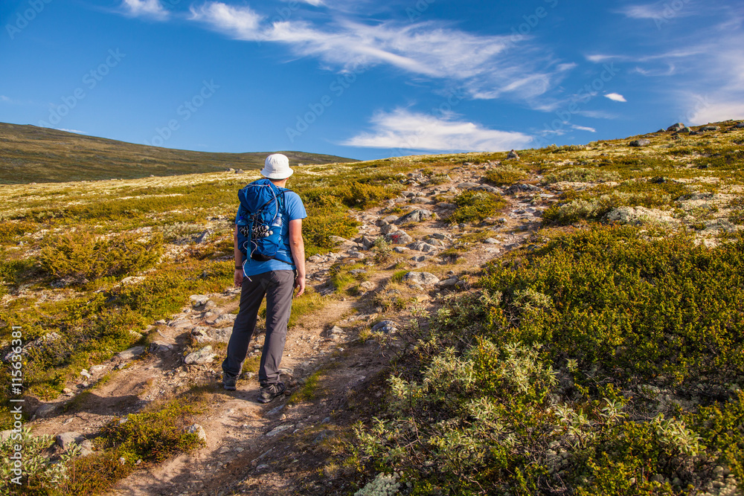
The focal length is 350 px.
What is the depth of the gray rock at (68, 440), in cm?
484.4
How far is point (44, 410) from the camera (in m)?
5.820
